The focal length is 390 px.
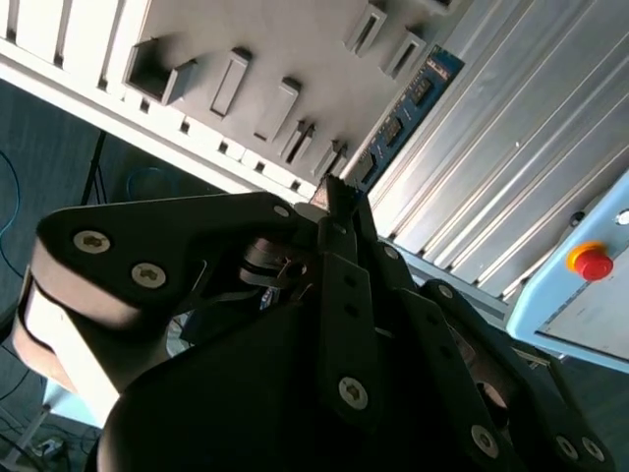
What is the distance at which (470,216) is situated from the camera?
40.1 centimetres

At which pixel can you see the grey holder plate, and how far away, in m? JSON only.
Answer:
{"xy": [265, 39], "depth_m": 0.316}

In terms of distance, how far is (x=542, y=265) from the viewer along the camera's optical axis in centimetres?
38.9

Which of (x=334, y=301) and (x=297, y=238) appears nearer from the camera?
(x=334, y=301)

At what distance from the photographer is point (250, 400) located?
6.4 cm

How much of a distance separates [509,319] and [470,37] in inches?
11.51

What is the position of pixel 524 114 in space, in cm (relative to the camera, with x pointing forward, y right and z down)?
(34.2, 18.7, -10.5)

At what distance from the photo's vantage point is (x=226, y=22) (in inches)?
12.20

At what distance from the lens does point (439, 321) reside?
0.320ft

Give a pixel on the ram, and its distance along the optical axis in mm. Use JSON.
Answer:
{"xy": [404, 112], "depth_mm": 145}

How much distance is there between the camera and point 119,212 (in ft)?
0.279

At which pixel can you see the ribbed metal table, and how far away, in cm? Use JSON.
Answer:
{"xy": [511, 167], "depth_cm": 37.0}

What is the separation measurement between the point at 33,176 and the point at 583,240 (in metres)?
1.581

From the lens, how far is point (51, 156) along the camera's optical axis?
129.4 centimetres

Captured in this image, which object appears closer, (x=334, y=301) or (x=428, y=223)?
(x=334, y=301)

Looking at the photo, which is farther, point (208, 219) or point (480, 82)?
point (480, 82)

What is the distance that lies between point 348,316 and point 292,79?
289 millimetres

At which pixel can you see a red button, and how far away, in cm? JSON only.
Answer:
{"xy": [589, 261], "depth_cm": 35.7}

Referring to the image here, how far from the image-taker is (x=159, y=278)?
2.96 inches

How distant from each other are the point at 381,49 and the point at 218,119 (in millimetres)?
154

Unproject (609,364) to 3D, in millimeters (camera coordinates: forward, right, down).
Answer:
(462, 356, 158)
